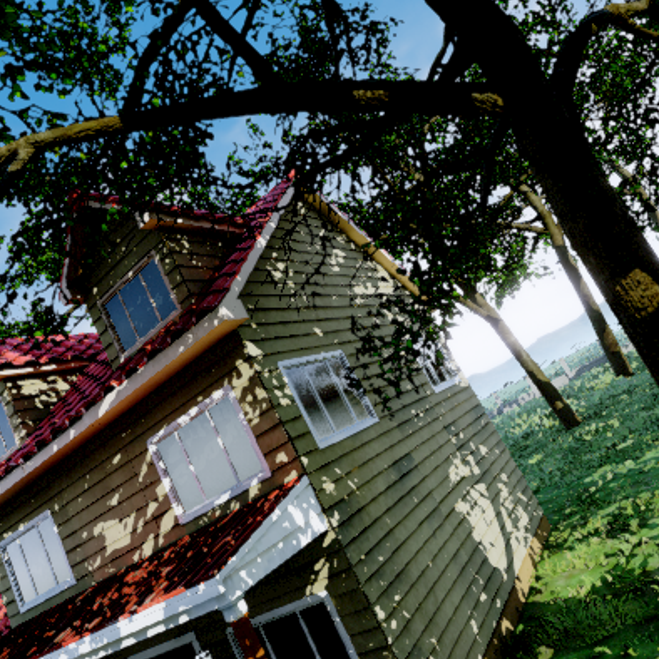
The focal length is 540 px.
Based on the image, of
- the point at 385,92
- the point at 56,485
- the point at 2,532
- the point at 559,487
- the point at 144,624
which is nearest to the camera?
the point at 385,92

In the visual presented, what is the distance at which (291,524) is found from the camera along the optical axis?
20.9 ft

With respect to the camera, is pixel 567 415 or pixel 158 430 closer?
pixel 158 430

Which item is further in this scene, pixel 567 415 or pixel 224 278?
pixel 567 415

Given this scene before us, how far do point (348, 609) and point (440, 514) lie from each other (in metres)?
2.94

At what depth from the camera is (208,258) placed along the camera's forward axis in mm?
8666

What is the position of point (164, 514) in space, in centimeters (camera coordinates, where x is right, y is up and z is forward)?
(-256, -287, 837)

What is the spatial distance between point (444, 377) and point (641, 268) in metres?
9.99

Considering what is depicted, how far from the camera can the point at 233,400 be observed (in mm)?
7560

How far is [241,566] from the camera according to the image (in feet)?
18.2

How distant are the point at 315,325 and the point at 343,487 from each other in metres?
2.93

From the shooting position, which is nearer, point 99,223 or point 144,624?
point 144,624

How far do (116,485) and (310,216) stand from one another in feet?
21.3

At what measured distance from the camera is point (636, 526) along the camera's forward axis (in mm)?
10606

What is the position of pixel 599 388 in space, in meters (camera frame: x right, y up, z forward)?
(14.65, -3.23, 29.03)

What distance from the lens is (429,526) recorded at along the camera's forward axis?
8.71m

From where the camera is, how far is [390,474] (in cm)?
863

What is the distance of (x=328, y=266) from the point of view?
10974mm

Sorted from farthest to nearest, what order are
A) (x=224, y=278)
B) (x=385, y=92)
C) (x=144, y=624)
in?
(x=224, y=278)
(x=144, y=624)
(x=385, y=92)

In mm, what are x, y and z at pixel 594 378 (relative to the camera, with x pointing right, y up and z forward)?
(18074, -3370, 36486)

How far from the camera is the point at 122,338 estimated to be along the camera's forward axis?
870 cm

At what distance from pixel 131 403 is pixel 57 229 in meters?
3.07

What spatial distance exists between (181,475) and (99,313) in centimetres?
300
